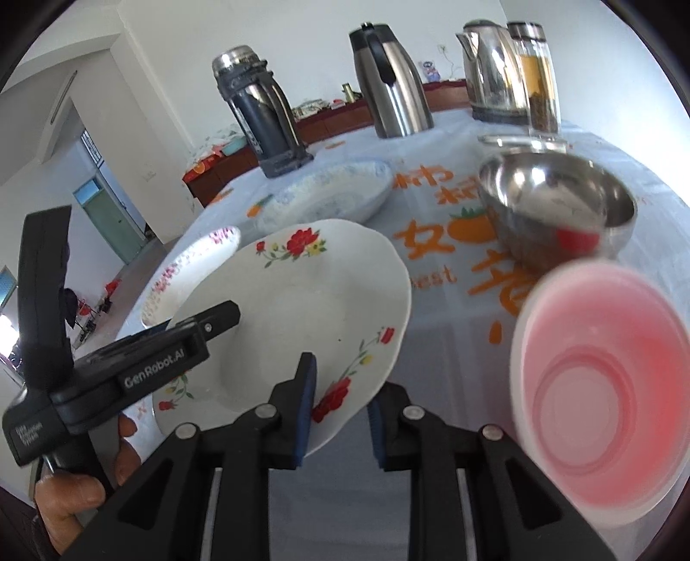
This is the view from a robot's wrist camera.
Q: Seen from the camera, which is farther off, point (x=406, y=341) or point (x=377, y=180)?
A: point (x=377, y=180)
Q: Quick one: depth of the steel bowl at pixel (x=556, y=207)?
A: 13.5 centimetres
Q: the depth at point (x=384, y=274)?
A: 13.6 centimetres
